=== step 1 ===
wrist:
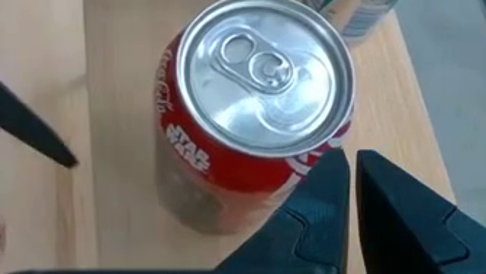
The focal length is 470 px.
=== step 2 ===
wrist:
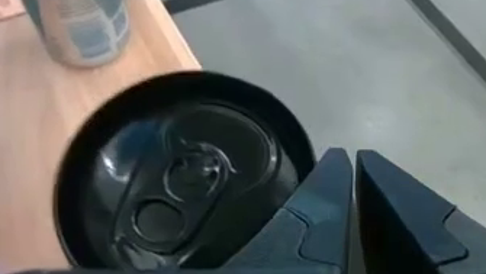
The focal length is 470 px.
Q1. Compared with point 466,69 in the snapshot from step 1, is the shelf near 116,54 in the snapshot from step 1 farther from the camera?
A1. no

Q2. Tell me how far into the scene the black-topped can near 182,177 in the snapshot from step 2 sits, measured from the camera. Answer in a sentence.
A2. I'd estimate 10.8 centimeters.

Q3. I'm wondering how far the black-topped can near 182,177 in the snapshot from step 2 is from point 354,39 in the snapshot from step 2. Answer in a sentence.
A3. I'd say 161.2 centimeters.

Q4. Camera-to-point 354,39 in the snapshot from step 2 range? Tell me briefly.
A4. Depth: 162.5 centimeters.

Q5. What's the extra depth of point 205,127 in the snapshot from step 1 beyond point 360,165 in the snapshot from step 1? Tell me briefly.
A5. by 3.8 centimeters

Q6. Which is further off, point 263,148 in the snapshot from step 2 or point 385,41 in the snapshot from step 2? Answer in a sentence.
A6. Point 385,41 in the snapshot from step 2 is the farther one.

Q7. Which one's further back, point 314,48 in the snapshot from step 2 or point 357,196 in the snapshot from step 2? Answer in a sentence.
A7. That's point 314,48 in the snapshot from step 2.

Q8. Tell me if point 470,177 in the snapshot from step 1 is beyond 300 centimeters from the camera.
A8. no

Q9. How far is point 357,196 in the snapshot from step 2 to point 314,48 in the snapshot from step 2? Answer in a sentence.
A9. I'd say 156.0 centimeters.

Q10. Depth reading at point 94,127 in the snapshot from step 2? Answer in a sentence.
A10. The camera is 11.1 centimeters from point 94,127 in the snapshot from step 2.

